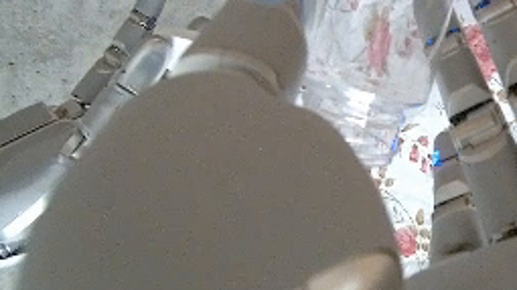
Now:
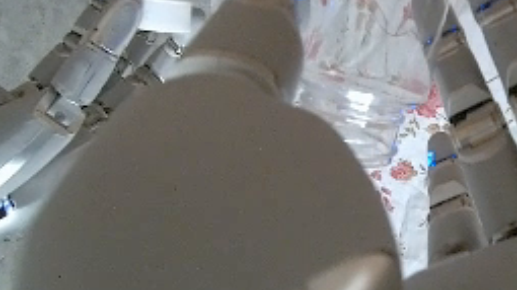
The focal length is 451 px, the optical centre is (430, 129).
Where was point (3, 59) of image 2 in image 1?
[68, 0]
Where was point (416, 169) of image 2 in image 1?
hidden
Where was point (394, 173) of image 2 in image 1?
hidden
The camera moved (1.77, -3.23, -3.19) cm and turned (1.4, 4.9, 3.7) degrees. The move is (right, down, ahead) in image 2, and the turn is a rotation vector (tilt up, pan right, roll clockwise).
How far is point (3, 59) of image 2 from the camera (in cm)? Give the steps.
Same point in image 1: (68, 0)
Lens distortion: small, but non-square pixels can throw off triangulation
Depth ≈ 69.2 cm
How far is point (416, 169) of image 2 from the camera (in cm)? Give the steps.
Same point in image 1: hidden, so can't triangulate
Depth ≈ 70.1 cm
